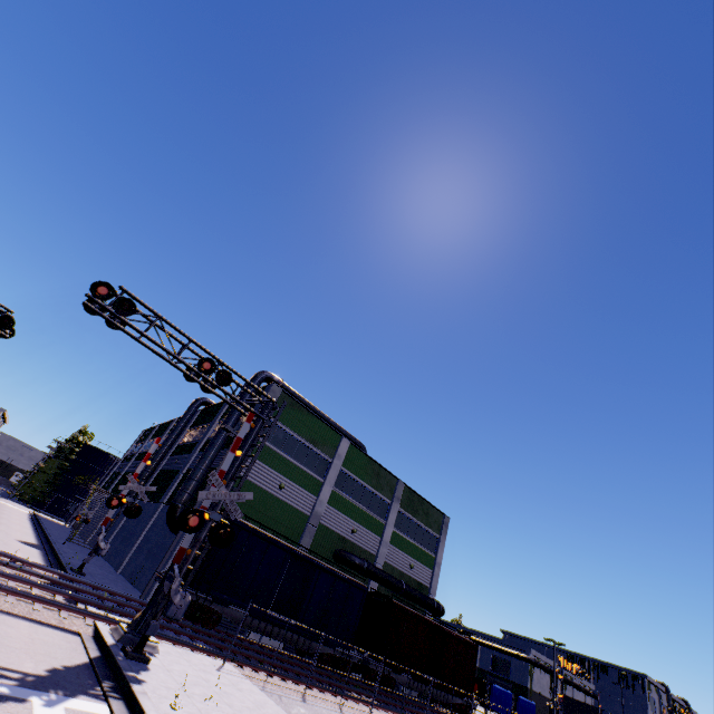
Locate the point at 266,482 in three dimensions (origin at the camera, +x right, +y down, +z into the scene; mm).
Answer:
(-6570, 9069, 25797)

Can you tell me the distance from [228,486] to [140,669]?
4.97 metres

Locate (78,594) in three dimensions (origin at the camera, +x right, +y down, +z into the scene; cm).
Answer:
(-1113, 948, 1427)

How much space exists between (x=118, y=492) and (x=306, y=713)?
127 feet

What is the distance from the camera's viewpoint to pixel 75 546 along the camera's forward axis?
97.8ft

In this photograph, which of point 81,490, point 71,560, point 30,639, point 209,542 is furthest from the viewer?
point 81,490

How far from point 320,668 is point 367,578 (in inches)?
387

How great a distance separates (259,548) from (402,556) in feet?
60.4

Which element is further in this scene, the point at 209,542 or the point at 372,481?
the point at 372,481

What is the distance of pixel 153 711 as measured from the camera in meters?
7.21

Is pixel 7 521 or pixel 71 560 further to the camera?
pixel 7 521

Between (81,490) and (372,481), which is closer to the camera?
(372,481)

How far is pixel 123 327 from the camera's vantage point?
13.1m

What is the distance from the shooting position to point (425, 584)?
34.1 metres

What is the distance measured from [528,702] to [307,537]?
119ft

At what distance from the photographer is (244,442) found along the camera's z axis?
1466cm

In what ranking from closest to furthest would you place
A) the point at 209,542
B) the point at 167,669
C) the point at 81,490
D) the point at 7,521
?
the point at 167,669 → the point at 209,542 → the point at 7,521 → the point at 81,490

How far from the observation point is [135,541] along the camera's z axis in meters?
26.4

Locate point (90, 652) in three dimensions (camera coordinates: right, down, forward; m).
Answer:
(-7.12, 7.90, 9.55)

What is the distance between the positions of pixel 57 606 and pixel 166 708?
635 cm

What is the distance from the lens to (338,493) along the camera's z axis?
97.8ft

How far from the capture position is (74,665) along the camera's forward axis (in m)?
8.53

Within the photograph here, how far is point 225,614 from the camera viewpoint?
1761 cm
